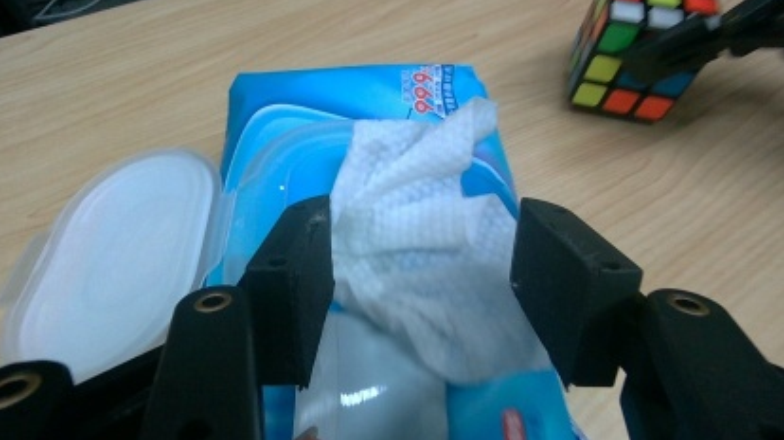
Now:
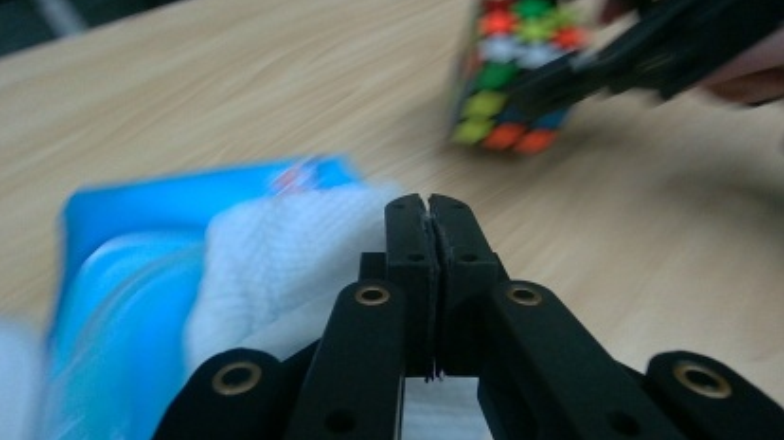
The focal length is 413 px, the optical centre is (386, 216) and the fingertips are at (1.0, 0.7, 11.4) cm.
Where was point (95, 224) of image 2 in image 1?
[257, 95]
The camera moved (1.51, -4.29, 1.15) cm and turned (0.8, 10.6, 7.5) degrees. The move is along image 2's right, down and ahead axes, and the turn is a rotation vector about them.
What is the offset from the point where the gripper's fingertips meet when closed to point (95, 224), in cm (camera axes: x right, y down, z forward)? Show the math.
In image 1: (257, 95)
Lens distortion: small
Without the rotation = (257, 95) rotated by (-0.8, -10.6, -7.5) degrees = (152, 116)
Disparity in y = 116 - 224 = -108 px
Pixels from centre = 116 - 216 = -100 px
Depth = (focal length × move down - pixels from centre × move ahead) / disparity = (413 × (-4.29) - (-100) × 1.15) / (-108) = (-1771.77 - (-115)) / (-108) = -1656.77 / (-108) = 15.3 cm
Right of the camera = (x - centre x) × depth / focal length = (95 - 386) × 15.3 / 413 = -10.8 cm
Down from the camera = (y - centre y) × depth / focal length = (224 - 216) × 15.3 / 413 = 0.3 cm
Offset = (right, down, depth) - fingertips = (-10.8, 0.3, 15.3) - (1.0, 0.7, 11.4) = (-11.8, -0.4, 3.9) cm
Between the fingers? no
